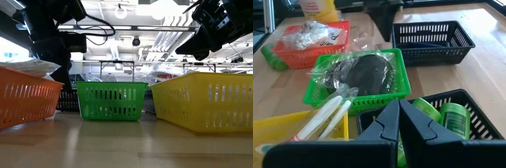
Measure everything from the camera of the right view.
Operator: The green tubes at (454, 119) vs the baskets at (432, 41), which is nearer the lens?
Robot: green tubes
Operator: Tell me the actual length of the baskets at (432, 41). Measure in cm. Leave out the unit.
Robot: 17.7
